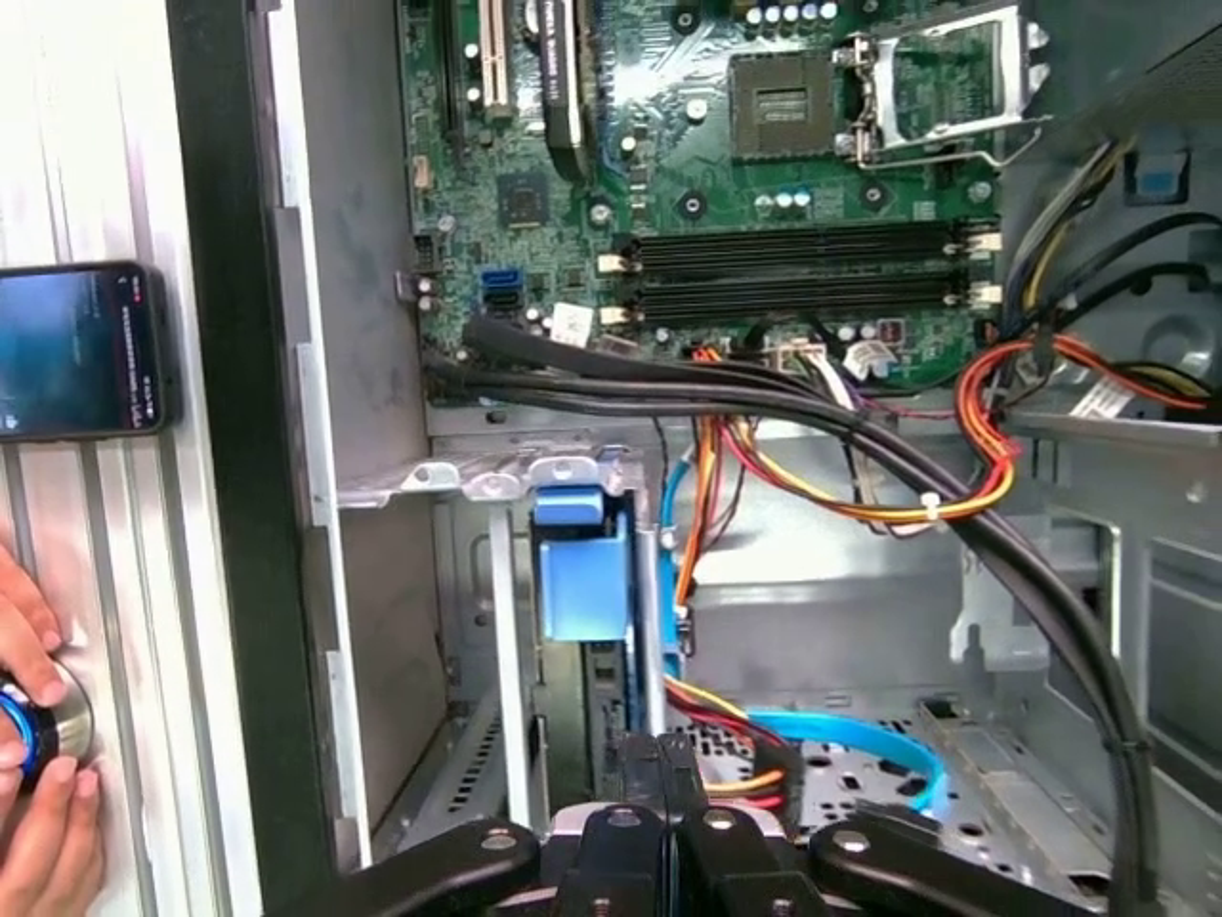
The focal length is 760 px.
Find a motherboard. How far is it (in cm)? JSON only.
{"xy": [638, 172], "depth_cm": 31.5}
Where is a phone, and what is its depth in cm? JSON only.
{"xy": [83, 325], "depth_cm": 34.3}
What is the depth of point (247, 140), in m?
0.170
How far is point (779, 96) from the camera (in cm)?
31.0
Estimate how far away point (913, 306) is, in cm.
31.5
